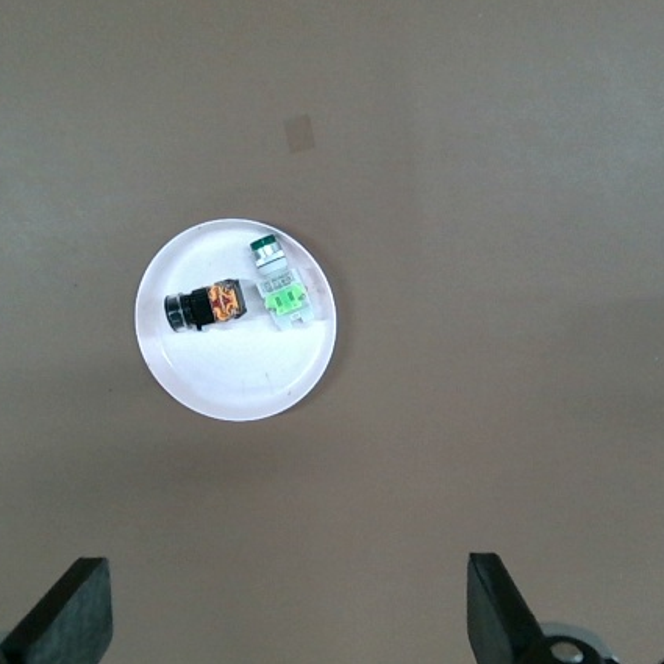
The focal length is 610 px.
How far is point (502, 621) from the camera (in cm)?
11.8
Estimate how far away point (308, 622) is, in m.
0.610
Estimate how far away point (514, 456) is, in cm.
56.9
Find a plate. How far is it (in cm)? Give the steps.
Position in the image: (238, 371)
Edge pixels: (235, 219), (235, 421)
Span in pixels = 421 - 219 = 202 px
Actual span ≈ 18.6 cm
Depth = focal length × actual span / span in pixels = 610 × 18.6 / 202 = 56.2 cm
